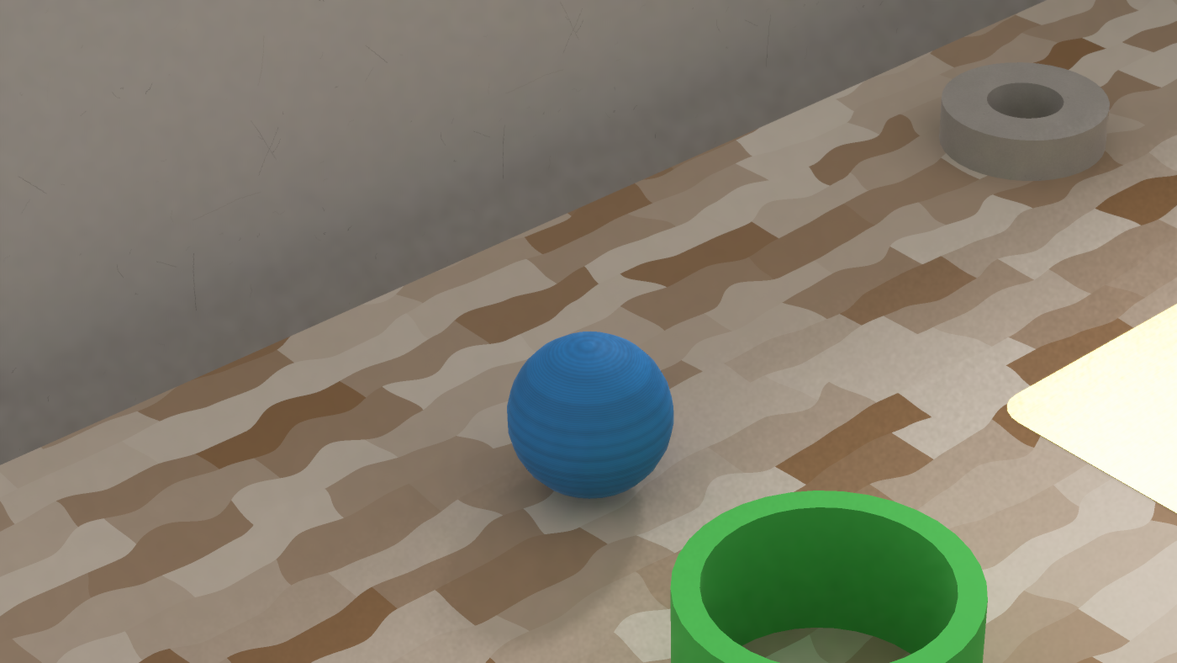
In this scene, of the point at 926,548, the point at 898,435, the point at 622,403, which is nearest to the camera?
the point at 926,548

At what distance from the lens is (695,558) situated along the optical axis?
745 millimetres

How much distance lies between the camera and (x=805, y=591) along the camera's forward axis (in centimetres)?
78.2

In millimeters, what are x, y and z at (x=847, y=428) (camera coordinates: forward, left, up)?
(881, -92, -34)

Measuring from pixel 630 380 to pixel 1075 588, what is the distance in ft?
0.52

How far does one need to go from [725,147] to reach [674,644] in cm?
36.5

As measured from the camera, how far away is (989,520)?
2.739 ft

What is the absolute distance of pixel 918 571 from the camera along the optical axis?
759 millimetres

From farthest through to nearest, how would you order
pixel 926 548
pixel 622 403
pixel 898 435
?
pixel 898 435
pixel 622 403
pixel 926 548

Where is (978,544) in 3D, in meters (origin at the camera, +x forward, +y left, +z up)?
(0.824, -0.129, -0.071)

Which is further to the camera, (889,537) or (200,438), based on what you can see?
(200,438)

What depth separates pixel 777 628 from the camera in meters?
0.79

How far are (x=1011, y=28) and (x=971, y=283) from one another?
22.4cm

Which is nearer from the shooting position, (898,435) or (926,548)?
(926,548)

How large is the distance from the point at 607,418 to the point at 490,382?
0.346 ft

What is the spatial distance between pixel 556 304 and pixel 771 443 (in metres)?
0.12

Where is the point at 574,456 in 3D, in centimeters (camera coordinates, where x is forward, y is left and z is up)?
(81.8, 0.5, -4.1)

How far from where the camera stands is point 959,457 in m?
0.86

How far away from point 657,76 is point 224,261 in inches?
9.01

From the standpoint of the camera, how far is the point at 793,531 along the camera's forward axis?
768 mm

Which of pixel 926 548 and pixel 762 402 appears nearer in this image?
pixel 926 548

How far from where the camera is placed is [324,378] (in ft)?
3.00

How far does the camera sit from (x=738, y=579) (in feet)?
2.52
